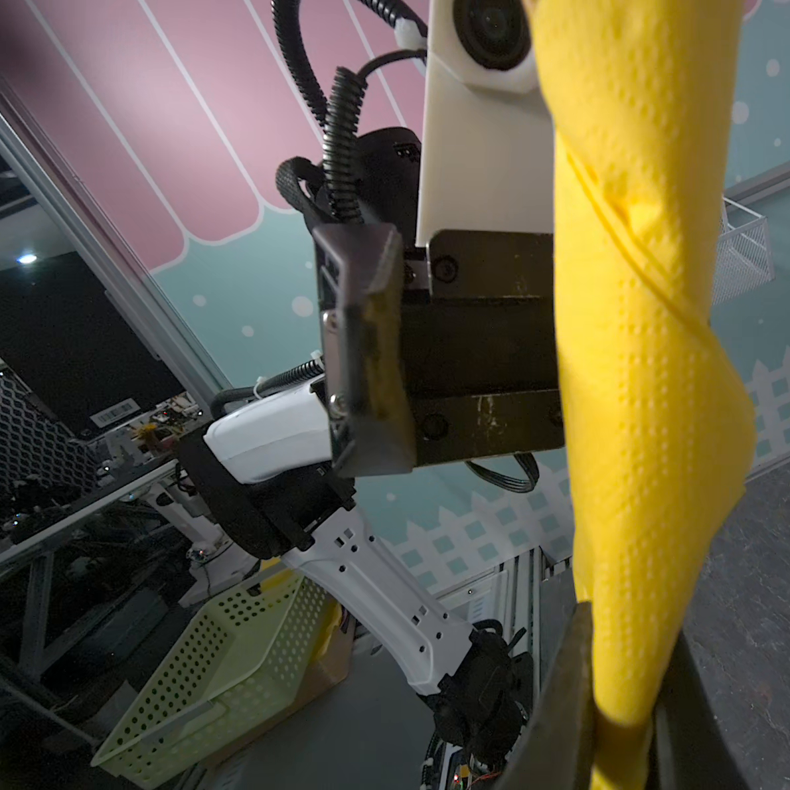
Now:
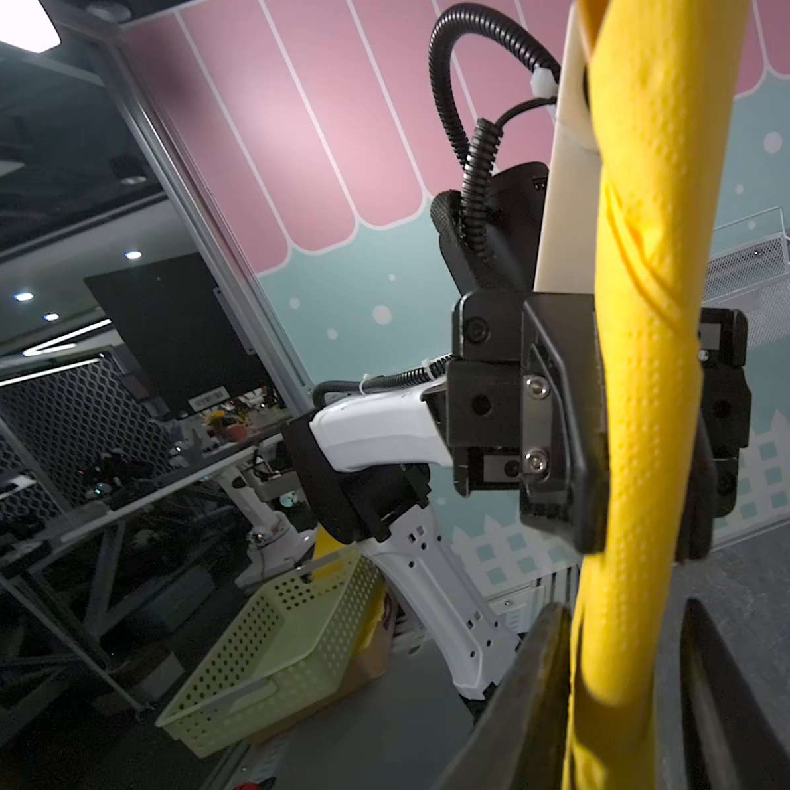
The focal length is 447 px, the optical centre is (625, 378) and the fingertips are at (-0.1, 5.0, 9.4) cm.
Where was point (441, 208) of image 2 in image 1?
[286, 176]
